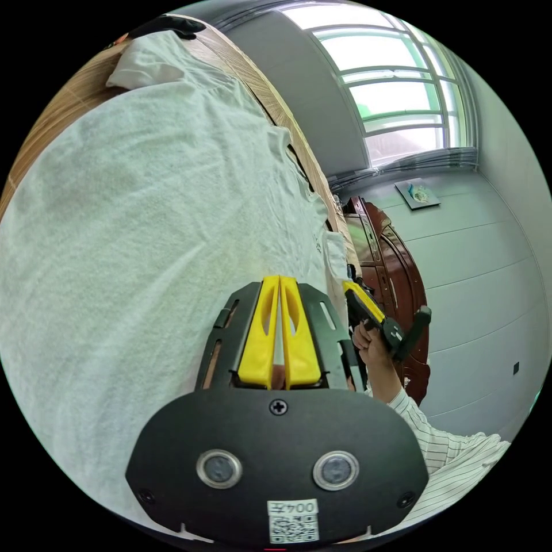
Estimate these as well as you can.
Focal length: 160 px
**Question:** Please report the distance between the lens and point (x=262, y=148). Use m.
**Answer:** about 0.306 m

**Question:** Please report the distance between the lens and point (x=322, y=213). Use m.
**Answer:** about 0.691 m

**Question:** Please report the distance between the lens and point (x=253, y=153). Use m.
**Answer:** about 0.268 m

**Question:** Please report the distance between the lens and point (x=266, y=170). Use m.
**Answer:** about 0.305 m

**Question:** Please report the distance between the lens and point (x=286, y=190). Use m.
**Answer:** about 0.381 m

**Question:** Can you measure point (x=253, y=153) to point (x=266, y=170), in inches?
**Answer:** about 1.9 in

